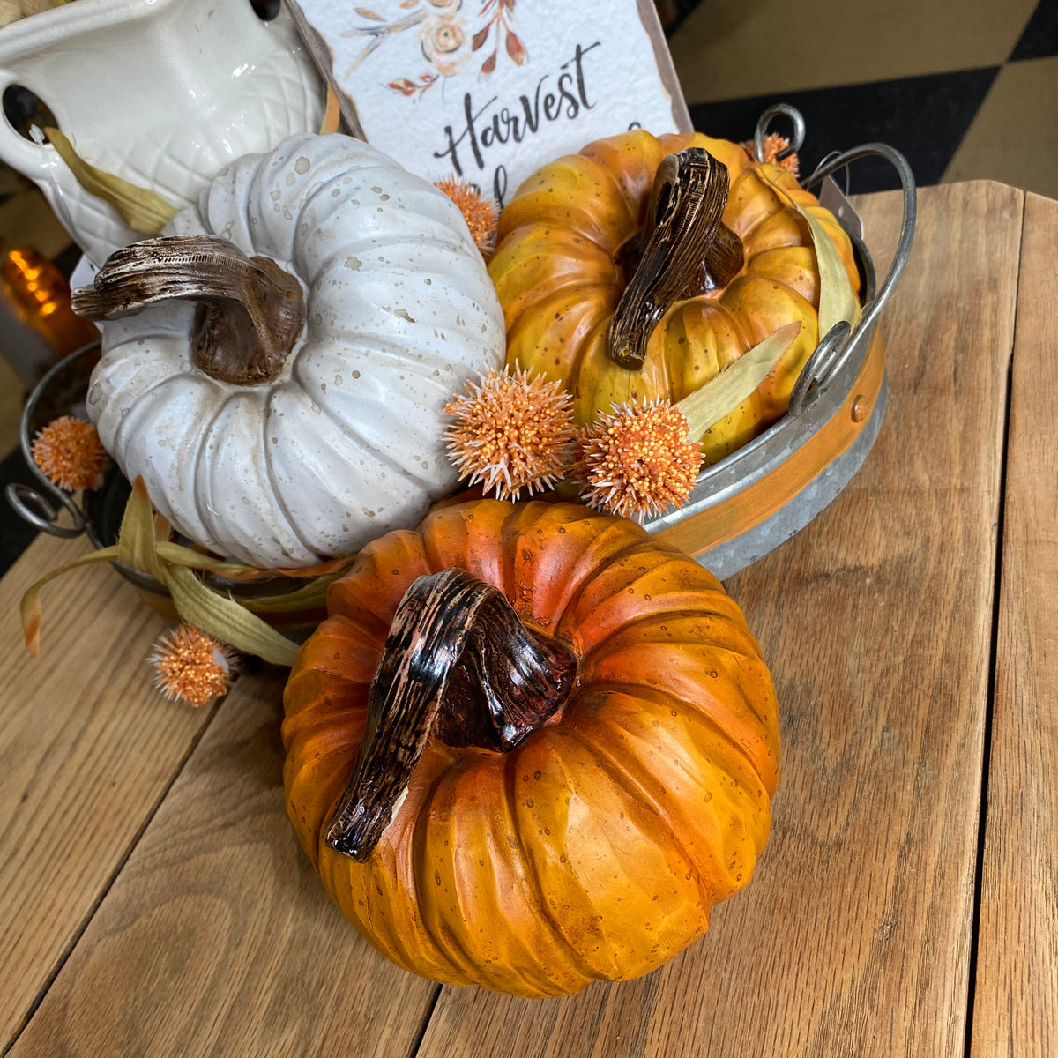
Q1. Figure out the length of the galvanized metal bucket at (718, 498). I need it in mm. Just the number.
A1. 370

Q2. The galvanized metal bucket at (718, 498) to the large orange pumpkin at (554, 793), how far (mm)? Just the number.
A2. 164

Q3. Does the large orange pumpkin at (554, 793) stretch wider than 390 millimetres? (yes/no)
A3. No

